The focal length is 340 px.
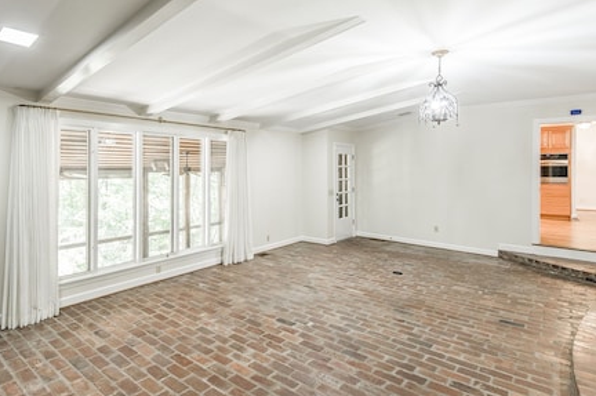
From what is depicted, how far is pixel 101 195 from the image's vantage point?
4095mm

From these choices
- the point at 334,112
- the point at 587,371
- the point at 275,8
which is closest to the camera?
the point at 275,8

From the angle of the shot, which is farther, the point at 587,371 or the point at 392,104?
the point at 392,104

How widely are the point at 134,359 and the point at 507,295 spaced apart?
14.3 ft

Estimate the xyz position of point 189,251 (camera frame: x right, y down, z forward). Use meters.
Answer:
(-1.76, 0.85, 5.29)

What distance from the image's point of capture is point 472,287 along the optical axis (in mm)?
5004

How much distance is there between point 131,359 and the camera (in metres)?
2.80

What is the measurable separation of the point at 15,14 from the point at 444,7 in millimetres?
2902

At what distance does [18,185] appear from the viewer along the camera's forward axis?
3.17m

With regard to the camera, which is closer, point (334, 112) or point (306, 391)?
point (306, 391)

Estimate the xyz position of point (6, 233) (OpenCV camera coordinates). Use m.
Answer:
(-3.06, 0.38, 3.18)

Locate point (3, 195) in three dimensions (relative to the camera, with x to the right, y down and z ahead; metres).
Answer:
(-3.12, -0.02, 3.19)

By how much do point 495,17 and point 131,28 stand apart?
8.85 ft

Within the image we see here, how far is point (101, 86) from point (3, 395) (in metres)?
2.89

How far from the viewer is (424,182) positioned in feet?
24.7

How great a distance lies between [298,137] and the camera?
25.5 ft

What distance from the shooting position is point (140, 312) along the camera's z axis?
12.3ft

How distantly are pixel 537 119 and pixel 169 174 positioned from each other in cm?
606

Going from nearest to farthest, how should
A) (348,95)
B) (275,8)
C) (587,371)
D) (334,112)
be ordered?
1. (275,8)
2. (587,371)
3. (348,95)
4. (334,112)

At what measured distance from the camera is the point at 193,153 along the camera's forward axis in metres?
5.35

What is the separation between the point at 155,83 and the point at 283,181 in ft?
13.5

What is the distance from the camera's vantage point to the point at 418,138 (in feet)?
24.7

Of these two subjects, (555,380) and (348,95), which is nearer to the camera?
(555,380)
